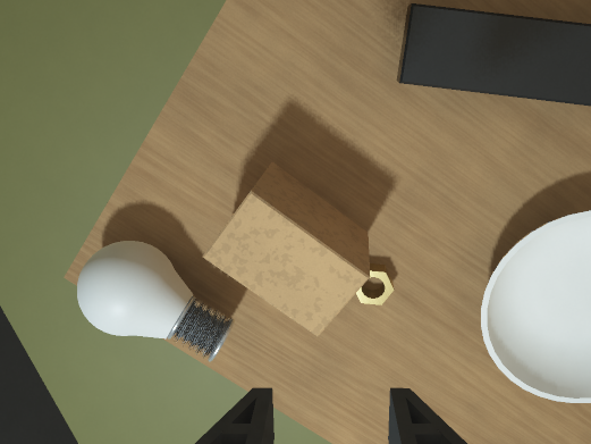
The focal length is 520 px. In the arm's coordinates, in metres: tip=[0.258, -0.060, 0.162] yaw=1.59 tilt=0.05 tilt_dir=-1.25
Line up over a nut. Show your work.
Nut: pixel (380, 292)
Where the gripper would land: (346, 215)
Gap right in the picture ≈ 0.019 m
Gap up in the picture ≈ -0.041 m
Picture right, in the arm's axes = (cos(yaw), sin(yaw)) = (cos(1.59), sin(1.59)) = (-0.019, 1.000)
Picture up, in the arm's axes = (-sin(yaw), cos(yaw)) = (-1.000, -0.019)
Move = gap right × picture right + gap up × picture up = 0.019 × (-0.019, 1.000) + (-0.041) × (-1.000, -0.019) = (0.041, 0.020) m
Goal = tip + move = (0.258, -0.060) + (0.041, 0.020) = (0.299, -0.040) m
Length of the move = √(0.041² + 0.020²) = 0.046 m
Lined up before the move (within 0.02 m)? 0.046 ≥ 0.02, so no
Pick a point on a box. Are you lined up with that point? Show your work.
Box: pixel (293, 250)
Where the gripper would land: (346, 215)
Gap right in the picture ≈ -0.021 m
Gap up in the picture ≈ 0.003 m
Picture right, in the arm's axes = (cos(yaw), sin(yaw)) = (cos(1.59), sin(1.59)) = (-0.019, 1.000)
Picture up, in the arm's axes = (-sin(yaw), cos(yaw)) = (-1.000, -0.019)
Move = gap right × picture right + gap up × picture up = -0.021 × (-0.019, 1.000) + 0.003 × (-1.000, -0.019) = (-0.003, -0.021) m
Goal = tip + move = (0.258, -0.060) + (-0.003, -0.021) = (0.255, -0.081) m
Length of the move = √((-0.003)² + (-0.021)²) = 0.021 m
Lined up (within 0.02 m)? 0.021 ≥ 0.02, so no
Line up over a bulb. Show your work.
Bulb: pixel (145, 298)
Where the gripper would land: (346, 215)
Gap right in the picture ≈ -0.095 m
Gap up in the picture ≈ -0.029 m
Picture right, in the arm's axes = (cos(yaw), sin(yaw)) = (cos(1.59), sin(1.59)) = (-0.019, 1.000)
Picture up, in the arm's axes = (-sin(yaw), cos(yaw)) = (-1.000, -0.019)
Move = gap right × picture right + gap up × picture up = -0.095 × (-0.019, 1.000) + (-0.029) × (-1.000, -0.019) = (0.031, -0.094) m
Goal = tip + move = (0.258, -0.060) + (0.031, -0.094) = (0.289, -0.154) m
Length of the move = √(0.031² + (-0.094)²) = 0.099 m
Lined up before the move (within 0.02 m)? 0.099 ≥ 0.02, so no
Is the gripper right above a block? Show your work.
Block: pixel (509, 55)
Where the gripper would land: (346, 215)
Gap right in the picture ≈ 0.072 m
Gap up in the picture ≈ 0.082 m
Picture right, in the arm's axes = (cos(yaw), sin(yaw)) = (cos(1.59), sin(1.59)) = (-0.019, 1.000)
Picture up, in the arm's axes = (-sin(yaw), cos(yaw)) = (-1.000, -0.019)
Move = gap right × picture right + gap up × picture up = 0.072 × (-0.019, 1.000) + 0.082 × (-1.000, -0.019) = (-0.083, 0.070) m
Goal = tip + move = (0.258, -0.060) + (-0.083, 0.070) = (0.175, 0.010) m
Length of the move = √((-0.083)² + 0.070²) = 0.109 m
Lined up (within 0.02 m)? 0.109 ≥ 0.02, so no
